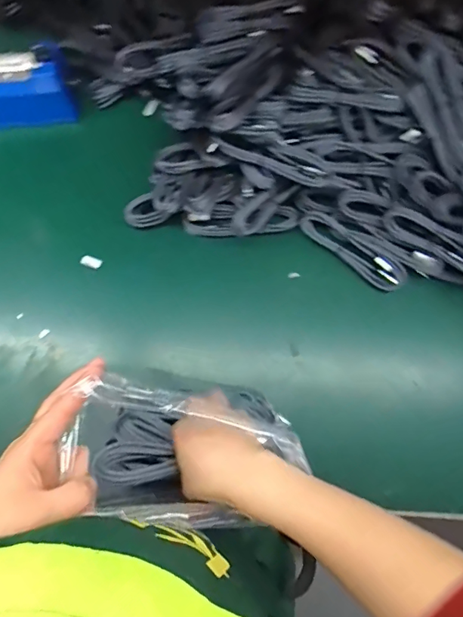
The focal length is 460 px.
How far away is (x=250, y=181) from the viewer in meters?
0.604

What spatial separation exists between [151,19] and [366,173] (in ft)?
1.240

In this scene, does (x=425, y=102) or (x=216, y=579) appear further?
(x=425, y=102)

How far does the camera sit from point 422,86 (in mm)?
568

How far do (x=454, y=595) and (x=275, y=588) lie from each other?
0.205m

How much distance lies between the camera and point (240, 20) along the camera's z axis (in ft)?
1.978

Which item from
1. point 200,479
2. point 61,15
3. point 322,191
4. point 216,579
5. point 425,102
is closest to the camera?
point 216,579

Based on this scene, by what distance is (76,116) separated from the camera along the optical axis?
698 millimetres

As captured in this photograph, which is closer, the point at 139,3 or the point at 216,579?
the point at 216,579

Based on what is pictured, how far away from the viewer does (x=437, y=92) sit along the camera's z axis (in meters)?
0.580

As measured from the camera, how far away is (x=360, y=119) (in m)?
0.615

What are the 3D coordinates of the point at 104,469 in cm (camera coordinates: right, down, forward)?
(-10.9, 13.8, 39.2)

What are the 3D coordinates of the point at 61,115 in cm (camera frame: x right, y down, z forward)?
(-25.3, -28.8, 68.7)

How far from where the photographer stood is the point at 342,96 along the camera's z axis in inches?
23.06

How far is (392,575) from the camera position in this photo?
286 millimetres

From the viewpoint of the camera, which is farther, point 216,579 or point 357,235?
point 357,235

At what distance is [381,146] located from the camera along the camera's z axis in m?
0.605

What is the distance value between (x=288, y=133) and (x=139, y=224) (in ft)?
0.771

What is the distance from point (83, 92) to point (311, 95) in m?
0.335

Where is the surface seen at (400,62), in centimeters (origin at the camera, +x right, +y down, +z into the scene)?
(21.8, -31.7, 59.2)

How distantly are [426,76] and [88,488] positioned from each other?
0.601 m

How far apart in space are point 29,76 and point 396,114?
490mm

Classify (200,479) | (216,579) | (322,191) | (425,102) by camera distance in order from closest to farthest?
1. (216,579)
2. (200,479)
3. (425,102)
4. (322,191)
